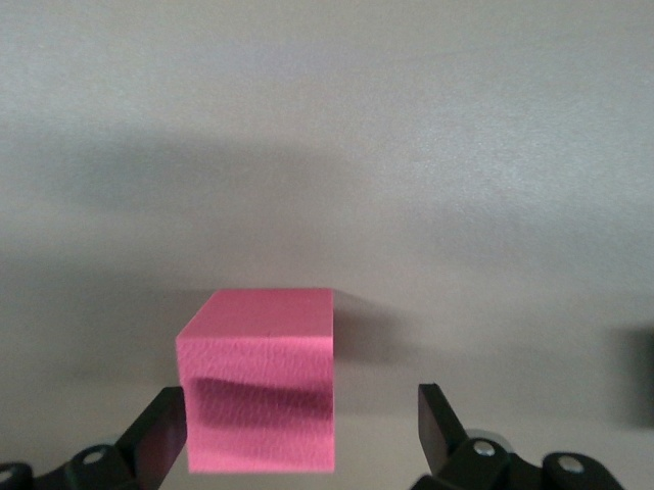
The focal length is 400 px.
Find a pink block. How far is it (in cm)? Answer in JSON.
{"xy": [255, 351], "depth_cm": 14.7}
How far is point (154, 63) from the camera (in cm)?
18.2
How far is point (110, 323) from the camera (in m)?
0.207
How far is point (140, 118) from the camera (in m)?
0.187
